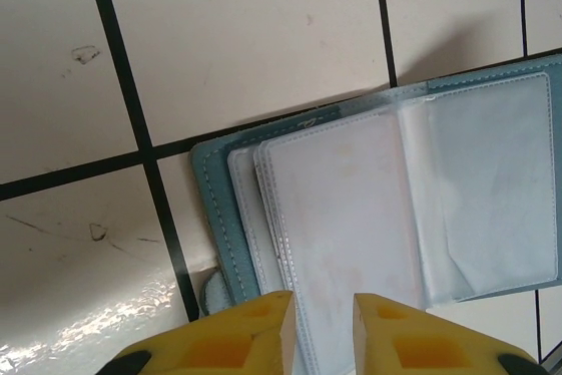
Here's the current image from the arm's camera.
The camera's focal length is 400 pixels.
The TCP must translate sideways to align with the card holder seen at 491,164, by 69 millimeters right.
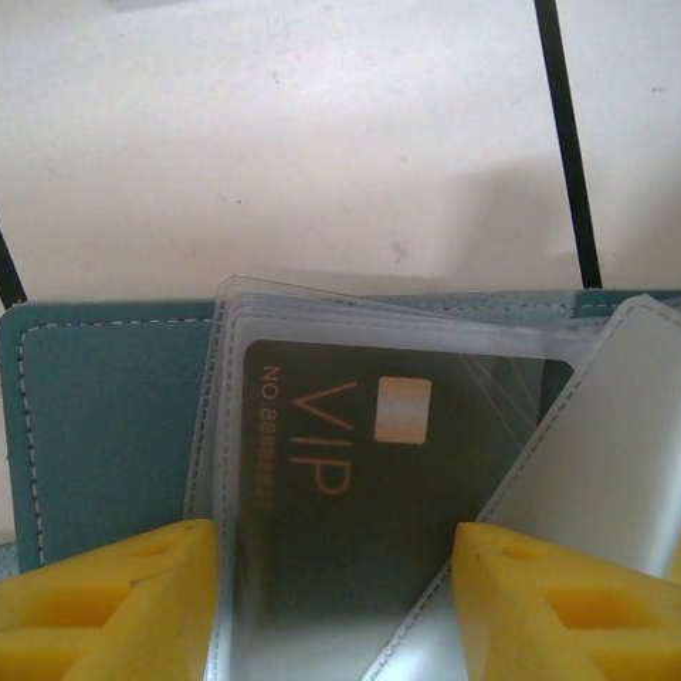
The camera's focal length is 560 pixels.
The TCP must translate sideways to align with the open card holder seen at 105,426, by 39 millimeters left.
